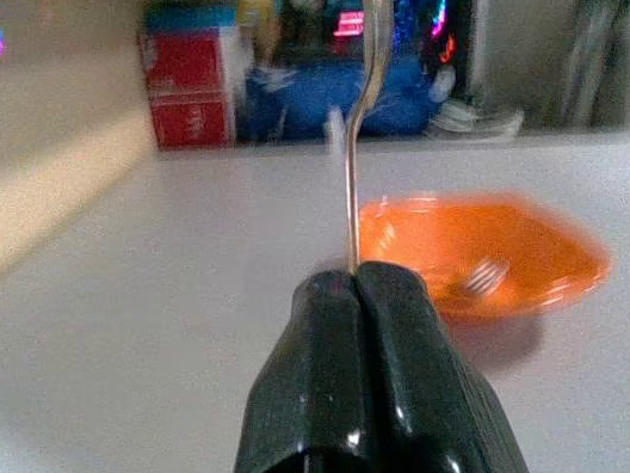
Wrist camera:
From the look of it, pixel x=586, y=243 is 37.8cm from the camera.
The direct distance between pixel x=512, y=354 and pixel x=613, y=325 works out to 9.2cm.
From the camera's viewpoint, the farther of pixel x=613, y=325 and pixel x=333, y=337 is pixel x=613, y=325.
In the depth comparison of pixel x=512, y=354 and pixel x=207, y=100, the closer one is pixel x=512, y=354.
Relative to the camera, pixel x=477, y=135 sits at a depth of 89.2cm.
